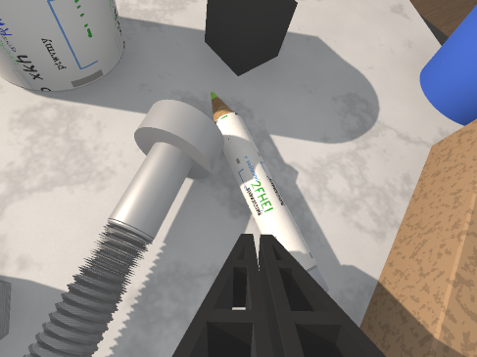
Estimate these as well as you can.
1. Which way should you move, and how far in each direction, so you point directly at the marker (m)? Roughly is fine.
Adjust 0.00 m to the right and 0.01 m up.
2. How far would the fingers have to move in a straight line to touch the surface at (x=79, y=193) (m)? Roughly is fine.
0.09 m from the fingertips.
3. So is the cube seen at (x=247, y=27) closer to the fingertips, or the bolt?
The bolt is nearest.
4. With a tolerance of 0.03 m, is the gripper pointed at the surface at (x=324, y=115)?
no
